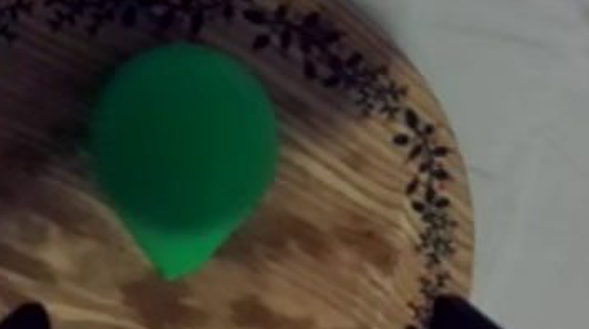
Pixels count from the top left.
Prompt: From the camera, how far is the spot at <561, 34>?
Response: 28.5 cm

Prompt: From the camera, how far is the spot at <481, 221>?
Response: 30.1 cm

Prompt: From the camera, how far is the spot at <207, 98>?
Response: 18.9 cm

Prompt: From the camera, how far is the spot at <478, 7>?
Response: 26.7 cm

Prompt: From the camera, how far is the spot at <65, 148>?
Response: 22.7 cm

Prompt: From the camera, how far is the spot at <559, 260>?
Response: 32.7 cm

